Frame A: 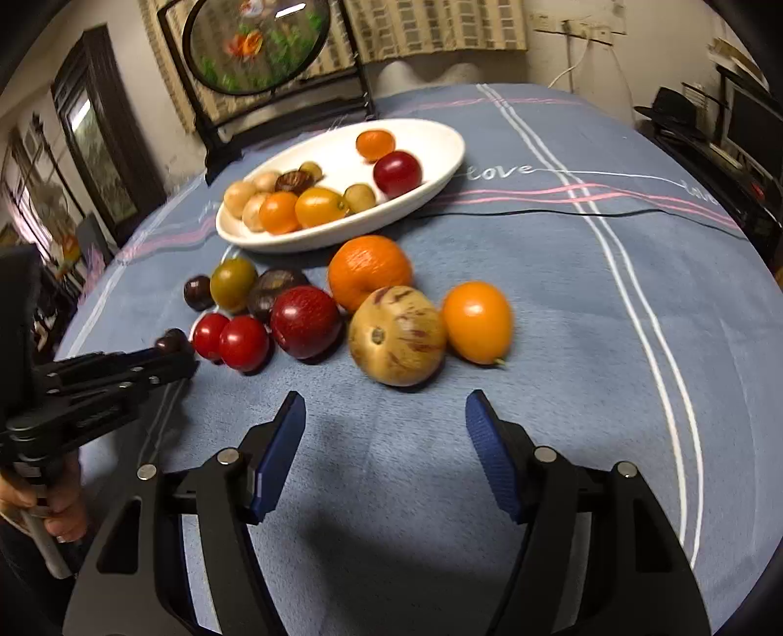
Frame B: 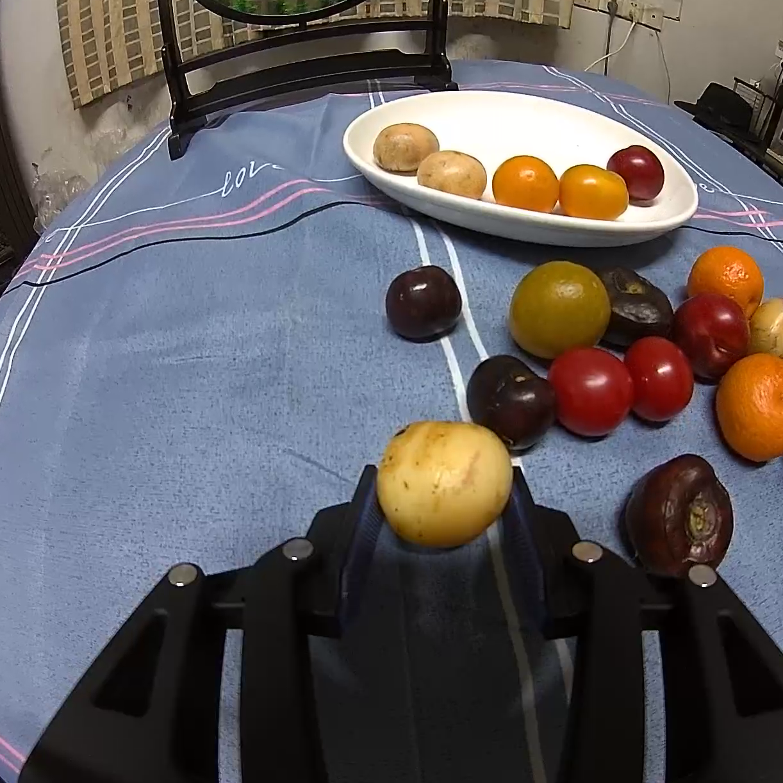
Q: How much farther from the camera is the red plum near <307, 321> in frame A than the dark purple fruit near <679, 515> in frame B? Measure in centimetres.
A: 4.4 centimeters
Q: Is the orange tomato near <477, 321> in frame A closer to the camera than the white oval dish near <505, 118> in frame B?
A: Yes
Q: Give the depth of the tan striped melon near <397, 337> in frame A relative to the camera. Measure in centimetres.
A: 12.1 centimeters
